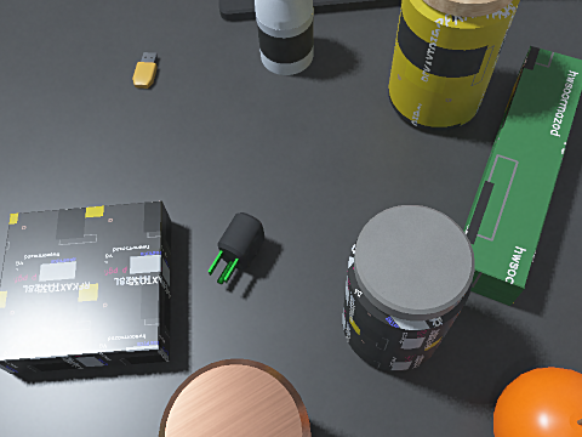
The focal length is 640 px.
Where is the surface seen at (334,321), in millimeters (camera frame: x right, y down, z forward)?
(29, 70, 443)

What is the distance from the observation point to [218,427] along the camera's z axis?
30.8 centimetres

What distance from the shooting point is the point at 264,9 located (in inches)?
18.86

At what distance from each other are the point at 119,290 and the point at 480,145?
0.293 meters

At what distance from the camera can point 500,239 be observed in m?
0.424

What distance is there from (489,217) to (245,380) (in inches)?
8.21

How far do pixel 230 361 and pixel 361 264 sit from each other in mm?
83

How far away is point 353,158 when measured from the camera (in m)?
0.499

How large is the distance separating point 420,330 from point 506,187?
0.505 feet

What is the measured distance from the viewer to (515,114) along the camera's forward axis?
1.531 ft

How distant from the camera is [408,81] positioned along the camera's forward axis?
18.37 inches

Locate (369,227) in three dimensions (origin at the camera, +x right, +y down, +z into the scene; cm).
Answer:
(4.1, 0.5, 34.0)

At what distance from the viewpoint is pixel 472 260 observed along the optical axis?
1.082ft

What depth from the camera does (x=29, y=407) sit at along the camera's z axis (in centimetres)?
42.4

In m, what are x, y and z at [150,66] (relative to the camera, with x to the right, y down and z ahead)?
(-0.120, -0.131, 0.538)

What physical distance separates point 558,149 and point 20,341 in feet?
1.269

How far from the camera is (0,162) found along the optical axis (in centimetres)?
51.0
